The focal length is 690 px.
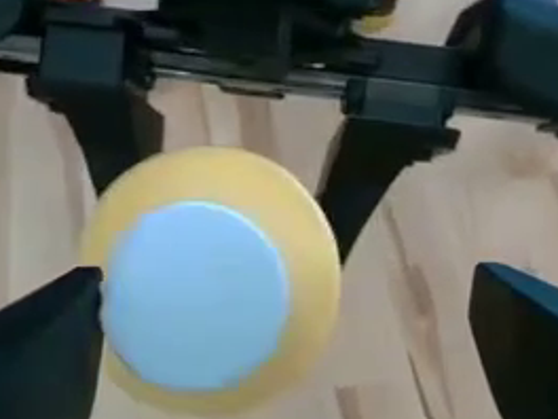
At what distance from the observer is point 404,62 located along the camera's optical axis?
189 mm

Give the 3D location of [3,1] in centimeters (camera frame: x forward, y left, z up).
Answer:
(17.2, 7.2, 5.4)

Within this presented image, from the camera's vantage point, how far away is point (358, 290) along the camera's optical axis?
15.97 inches

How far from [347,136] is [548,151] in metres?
0.323

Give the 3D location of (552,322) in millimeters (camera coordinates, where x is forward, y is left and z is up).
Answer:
(88, -34, -14)

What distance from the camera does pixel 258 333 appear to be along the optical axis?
0.098 meters

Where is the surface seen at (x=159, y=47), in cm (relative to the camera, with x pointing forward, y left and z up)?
(19.0, 3.4, 4.5)

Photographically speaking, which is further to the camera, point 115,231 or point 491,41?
point 491,41

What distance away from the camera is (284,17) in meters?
0.173

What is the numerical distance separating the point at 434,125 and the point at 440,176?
0.918 feet

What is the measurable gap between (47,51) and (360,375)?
0.264 m

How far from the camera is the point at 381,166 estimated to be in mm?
181

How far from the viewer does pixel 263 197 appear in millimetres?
117

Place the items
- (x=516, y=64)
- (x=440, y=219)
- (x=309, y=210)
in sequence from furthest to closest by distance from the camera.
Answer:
(x=440, y=219), (x=516, y=64), (x=309, y=210)

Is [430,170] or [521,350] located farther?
[430,170]

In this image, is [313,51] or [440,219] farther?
[440,219]

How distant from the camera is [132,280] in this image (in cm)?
9.8

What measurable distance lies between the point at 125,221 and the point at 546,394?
67mm

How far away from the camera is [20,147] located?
451mm

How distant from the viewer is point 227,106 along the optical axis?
0.472 metres

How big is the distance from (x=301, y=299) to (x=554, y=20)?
4.21 inches

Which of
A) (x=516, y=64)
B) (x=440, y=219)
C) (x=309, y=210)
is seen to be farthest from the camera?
(x=440, y=219)
